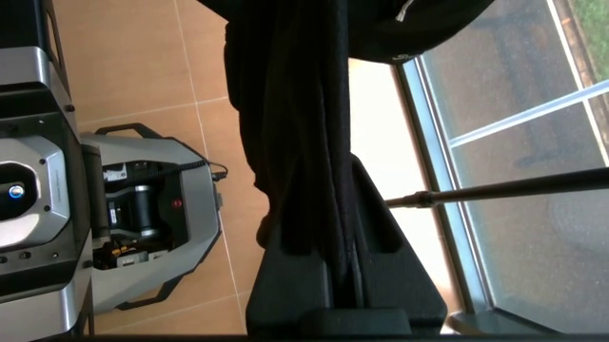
**Question:** Need to know if the spot at (586, 257) is further from the camera than the spot at (173, 23). Yes or no?
**Answer:** no

**Question:** Of the spot at (460, 270) and the spot at (562, 62), which lies nearer to the camera?
**Answer:** the spot at (562, 62)

**Question:** What's the straight distance from the spot at (460, 270) over to the spot at (449, 285)? No need to be exact.
**Answer:** 84 mm

**Question:** What's nearer the camera in this picture, the spot at (127, 127) or the spot at (1, 191)?
**Answer:** The spot at (1, 191), it seems.

**Question:** Checking: how far is the spot at (1, 191) from the spot at (127, 127)? No need to be exact.
**Answer:** Around 703 mm.

**Question:** how far apart the spot at (562, 62) and the spot at (586, 257)
No need to be exact.
**Answer:** roughly 646 mm

**Question:** How far off is the spot at (449, 285) from whoever took this picture? No need to be exact.
**Answer:** Close to 1393 mm.

